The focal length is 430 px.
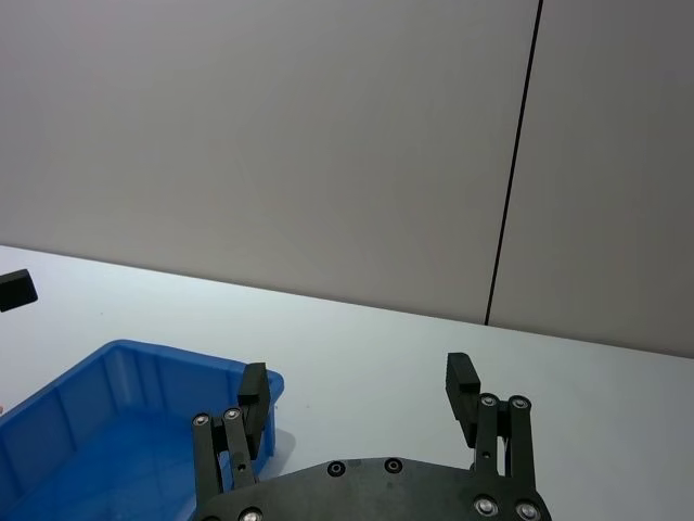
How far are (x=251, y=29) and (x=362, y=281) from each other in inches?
14.02

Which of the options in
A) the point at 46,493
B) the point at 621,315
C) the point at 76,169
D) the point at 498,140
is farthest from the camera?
the point at 76,169

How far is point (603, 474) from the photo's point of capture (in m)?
0.355

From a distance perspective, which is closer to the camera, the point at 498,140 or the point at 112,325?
the point at 498,140

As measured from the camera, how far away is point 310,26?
503mm

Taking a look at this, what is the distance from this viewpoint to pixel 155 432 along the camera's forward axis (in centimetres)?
38.4

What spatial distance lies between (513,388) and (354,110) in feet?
1.214

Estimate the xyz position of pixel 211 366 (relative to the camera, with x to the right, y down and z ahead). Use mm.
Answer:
(-115, 91, 369)

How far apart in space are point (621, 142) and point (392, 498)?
0.492 metres

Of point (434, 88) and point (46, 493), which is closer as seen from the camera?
point (46, 493)

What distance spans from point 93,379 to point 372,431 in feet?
0.833

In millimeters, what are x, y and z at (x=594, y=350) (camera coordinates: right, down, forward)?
(307, 109, 520)

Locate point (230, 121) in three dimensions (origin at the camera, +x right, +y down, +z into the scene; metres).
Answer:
(-0.155, -0.190, 0.578)

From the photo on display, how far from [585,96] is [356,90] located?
0.826ft

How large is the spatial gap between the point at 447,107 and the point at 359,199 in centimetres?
15.6

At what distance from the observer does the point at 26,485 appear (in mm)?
320

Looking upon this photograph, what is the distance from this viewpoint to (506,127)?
48.2cm

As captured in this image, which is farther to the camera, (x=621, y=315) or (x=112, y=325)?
(x=112, y=325)

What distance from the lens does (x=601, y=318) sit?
1.739ft

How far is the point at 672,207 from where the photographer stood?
460 mm

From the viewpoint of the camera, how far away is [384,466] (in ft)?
0.336

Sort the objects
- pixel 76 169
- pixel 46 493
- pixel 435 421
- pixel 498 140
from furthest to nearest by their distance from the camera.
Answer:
pixel 76 169
pixel 498 140
pixel 435 421
pixel 46 493

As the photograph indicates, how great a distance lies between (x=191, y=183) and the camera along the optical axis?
2.077 ft
